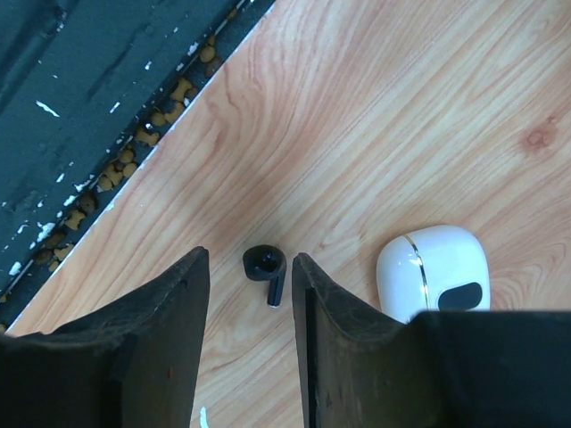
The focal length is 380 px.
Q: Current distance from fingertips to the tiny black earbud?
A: Something like 0.012 metres.
